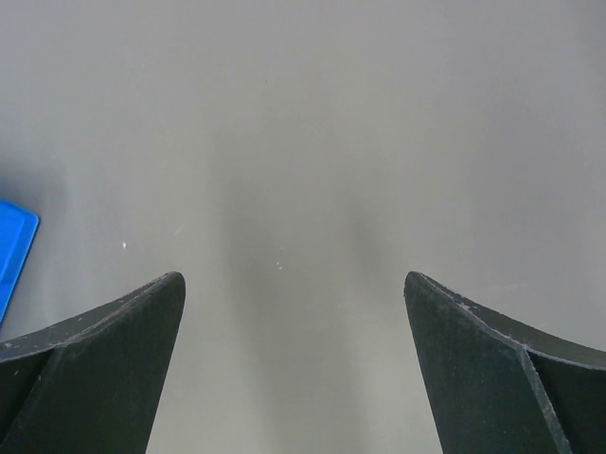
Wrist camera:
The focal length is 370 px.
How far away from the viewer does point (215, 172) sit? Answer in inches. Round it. 15 inches
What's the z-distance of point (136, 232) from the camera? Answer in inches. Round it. 16 inches
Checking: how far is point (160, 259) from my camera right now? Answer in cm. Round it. 39 centimeters
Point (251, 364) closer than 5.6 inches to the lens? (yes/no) no
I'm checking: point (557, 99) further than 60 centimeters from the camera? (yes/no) no
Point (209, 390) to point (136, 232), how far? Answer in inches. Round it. 7 inches
